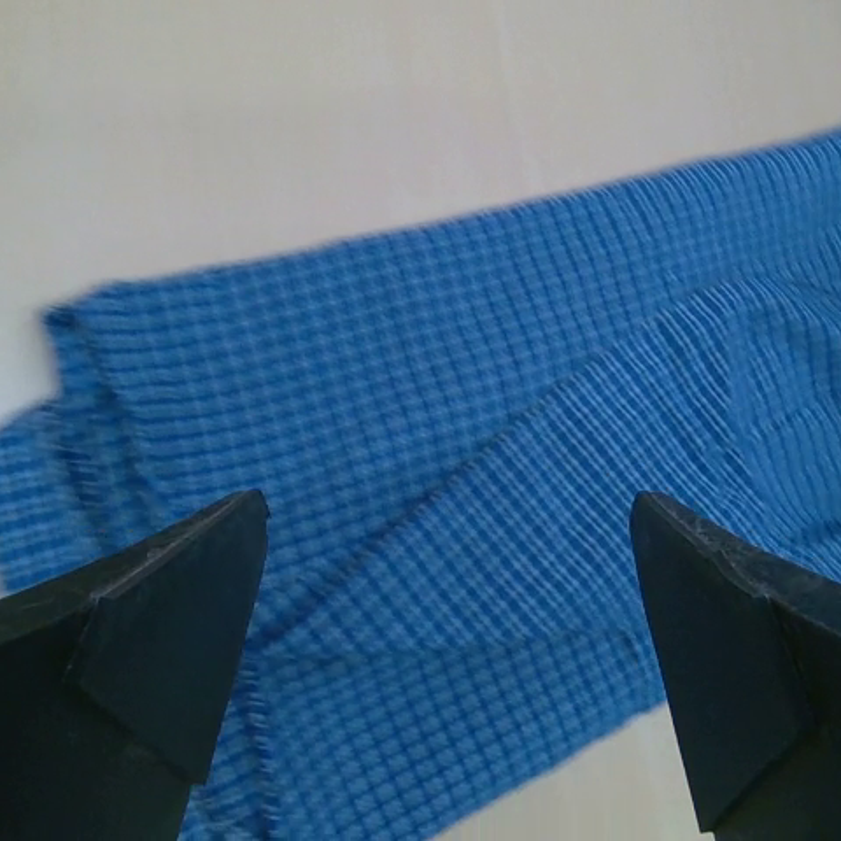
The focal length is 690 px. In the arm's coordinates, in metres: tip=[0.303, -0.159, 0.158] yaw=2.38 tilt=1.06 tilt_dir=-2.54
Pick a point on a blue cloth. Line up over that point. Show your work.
Blue cloth: at (778, 337)
Spot straight below the gripper: (347, 514)
Error right in the picture ≈ 0.216 m
Error up in the picture ≈ 0.088 m
Picture right, in the arm's axes = (cos(yaw), sin(yaw)) = (cos(2.38), sin(2.38)) = (-0.724, 0.690)
Picture up, in the arm's axes = (-sin(yaw), cos(yaw)) = (-0.690, -0.724)
Move = error right × picture right + error up × picture up = 0.216 × (-0.724, 0.690) + 0.088 × (-0.690, -0.724) = (-0.217, 0.085) m
New position = tip + move = (0.303, -0.159) + (-0.217, 0.085) = (0.086, -0.074) m
Distance to move = √((-0.217)² + 0.085²) = 0.233 m
Lined up before moving (within 0.02 m)? 0.233 ≥ 0.02, so no
